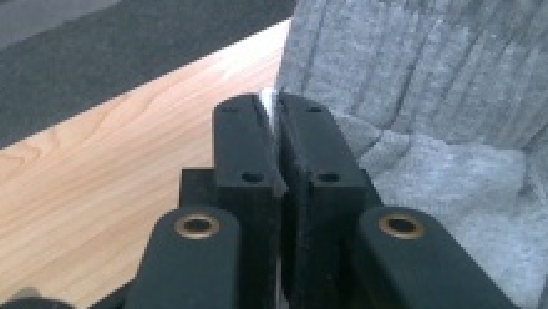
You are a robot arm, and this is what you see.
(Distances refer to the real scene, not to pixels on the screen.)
(1) Pixel (235, 295) is how far from pixel (158, 285)?
Solution: They're about 0.3 in apart.
(2) What distance is pixel (457, 155) from the camera at?
Solution: Somewhere near 6.6 in.
(3) how far is pixel (242, 76) from pixel (457, 155) in real life
Solution: 9.7 in
(4) Is pixel (536, 41) nearer the camera than pixel (158, 285), or is it the reverse?
Solution: Pixel (158, 285) is nearer.
